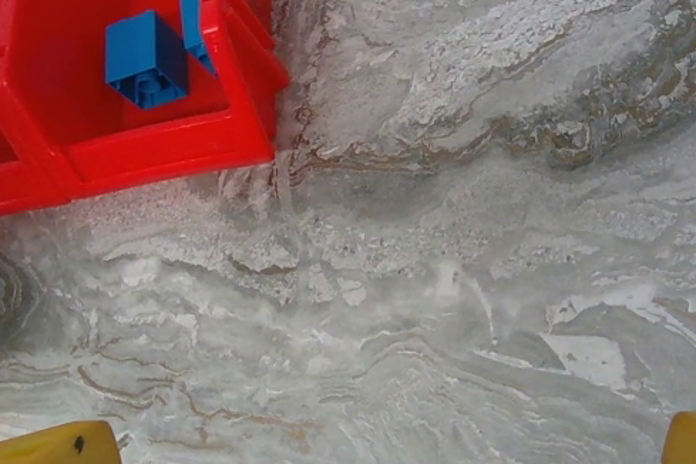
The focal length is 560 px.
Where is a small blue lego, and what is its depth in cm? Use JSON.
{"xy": [145, 54], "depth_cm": 29.8}
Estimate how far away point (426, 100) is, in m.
0.285
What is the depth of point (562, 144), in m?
0.260
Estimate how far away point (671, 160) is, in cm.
24.4
